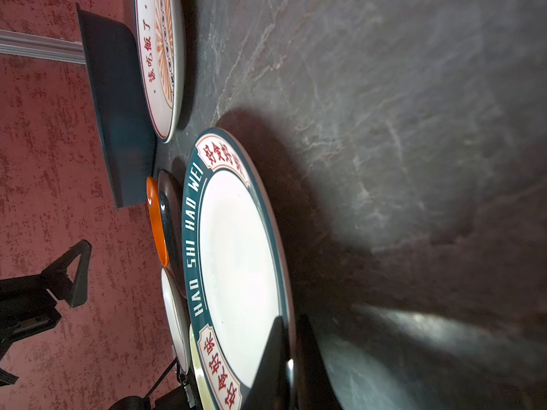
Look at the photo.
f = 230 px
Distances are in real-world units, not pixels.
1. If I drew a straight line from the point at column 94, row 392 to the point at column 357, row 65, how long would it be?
0.878 m
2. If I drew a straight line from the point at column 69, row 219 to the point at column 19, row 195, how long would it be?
0.105 m
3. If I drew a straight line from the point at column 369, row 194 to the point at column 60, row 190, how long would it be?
0.782 m
